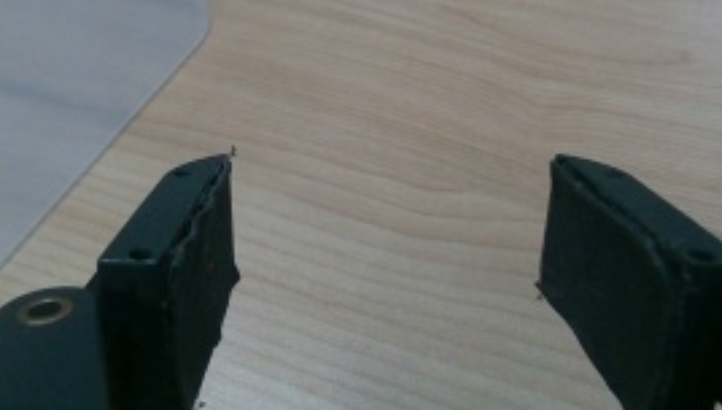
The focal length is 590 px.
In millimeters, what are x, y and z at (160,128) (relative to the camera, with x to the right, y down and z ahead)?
(-74, -28, 210)

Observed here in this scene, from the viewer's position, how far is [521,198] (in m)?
0.188

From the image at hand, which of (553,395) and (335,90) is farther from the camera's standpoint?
(335,90)

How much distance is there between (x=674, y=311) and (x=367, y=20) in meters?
0.200

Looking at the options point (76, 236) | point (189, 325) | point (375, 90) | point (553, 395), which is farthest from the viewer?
point (375, 90)

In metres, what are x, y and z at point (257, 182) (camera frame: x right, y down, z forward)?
(-0.035, -0.008, 0.194)

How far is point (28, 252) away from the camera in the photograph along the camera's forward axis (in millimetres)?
179

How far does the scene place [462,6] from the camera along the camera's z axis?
250 millimetres

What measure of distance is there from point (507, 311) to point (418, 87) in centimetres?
9.4

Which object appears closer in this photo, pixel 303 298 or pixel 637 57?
pixel 303 298

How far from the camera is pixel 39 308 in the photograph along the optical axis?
6.7 centimetres

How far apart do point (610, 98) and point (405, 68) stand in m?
0.076

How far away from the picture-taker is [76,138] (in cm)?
20.6

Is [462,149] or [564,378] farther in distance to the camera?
[462,149]

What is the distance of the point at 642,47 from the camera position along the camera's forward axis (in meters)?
0.232

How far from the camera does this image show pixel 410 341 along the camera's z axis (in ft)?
0.528

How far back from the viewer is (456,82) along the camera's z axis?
222 millimetres

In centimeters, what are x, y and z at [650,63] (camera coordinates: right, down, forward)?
(11.2, -5.5, 22.6)

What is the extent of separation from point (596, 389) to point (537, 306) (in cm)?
2.5

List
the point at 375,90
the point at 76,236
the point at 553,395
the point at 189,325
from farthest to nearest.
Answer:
the point at 375,90 > the point at 76,236 > the point at 553,395 > the point at 189,325

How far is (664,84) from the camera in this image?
0.219 m

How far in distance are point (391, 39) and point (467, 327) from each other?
128 mm

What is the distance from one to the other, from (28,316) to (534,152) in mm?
168
